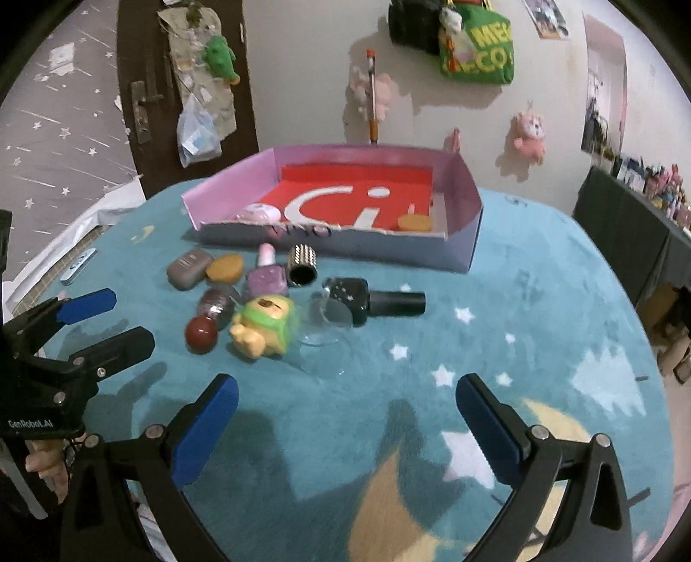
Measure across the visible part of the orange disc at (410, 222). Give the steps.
Physical span ≈ 3.7 cm
Edge pixels: (397, 221), (433, 224)
Apparent span = √((433 − 397)² + (224 − 221)²) = 36 px
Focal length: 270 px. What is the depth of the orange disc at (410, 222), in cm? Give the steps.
Distance = focal length × physical span / apparent span = 270 × 3.7 / 36 = 27.8 cm
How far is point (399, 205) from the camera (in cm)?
33.1
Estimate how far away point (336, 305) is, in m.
0.178
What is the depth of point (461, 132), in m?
0.976
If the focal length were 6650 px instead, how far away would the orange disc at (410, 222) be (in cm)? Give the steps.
Distance = focal length × physical span / apparent span = 6650 × 3.7 / 36 = 683.5 cm
